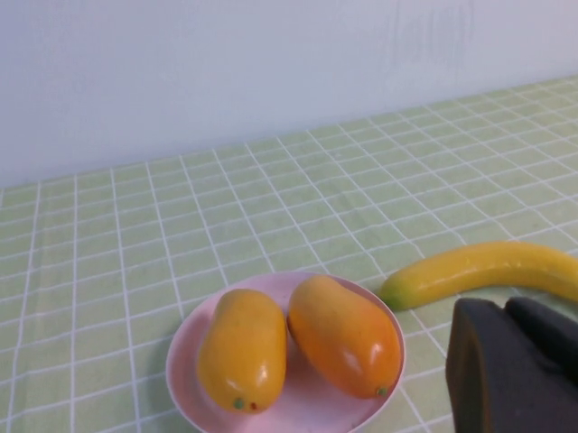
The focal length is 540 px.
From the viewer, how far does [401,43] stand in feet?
2.62

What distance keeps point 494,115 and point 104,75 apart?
0.55 meters

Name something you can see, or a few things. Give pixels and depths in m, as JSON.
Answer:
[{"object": "pink plate", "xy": [298, 406], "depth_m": 0.408}]

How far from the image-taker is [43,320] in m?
0.52

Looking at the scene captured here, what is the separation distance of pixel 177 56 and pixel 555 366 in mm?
706

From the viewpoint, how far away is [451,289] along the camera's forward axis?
477mm

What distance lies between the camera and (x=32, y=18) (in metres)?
0.65

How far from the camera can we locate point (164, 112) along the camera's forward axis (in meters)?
0.76

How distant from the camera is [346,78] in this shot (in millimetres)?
804

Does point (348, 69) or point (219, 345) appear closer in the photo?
point (219, 345)

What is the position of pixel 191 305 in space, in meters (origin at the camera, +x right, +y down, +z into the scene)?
(-0.090, 0.078, 0.521)

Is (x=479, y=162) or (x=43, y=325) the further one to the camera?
(x=479, y=162)

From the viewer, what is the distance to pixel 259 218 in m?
0.64

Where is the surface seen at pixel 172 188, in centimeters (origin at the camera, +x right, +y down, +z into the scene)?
(-14.9, -4.7, 72.1)

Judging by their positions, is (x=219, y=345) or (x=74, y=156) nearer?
(x=219, y=345)

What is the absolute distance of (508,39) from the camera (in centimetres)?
84.1

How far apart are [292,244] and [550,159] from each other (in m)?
0.35

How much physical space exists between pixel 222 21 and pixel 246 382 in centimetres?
50.6
